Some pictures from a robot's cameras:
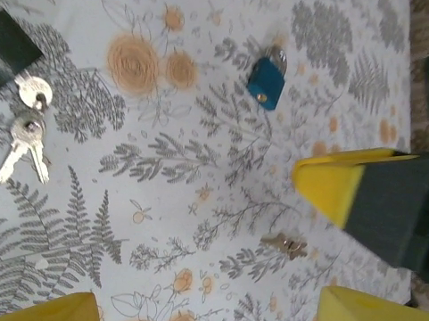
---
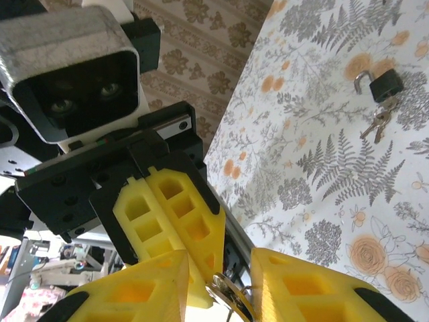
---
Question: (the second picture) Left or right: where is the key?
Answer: Right

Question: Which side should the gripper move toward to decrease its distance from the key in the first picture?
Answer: Left

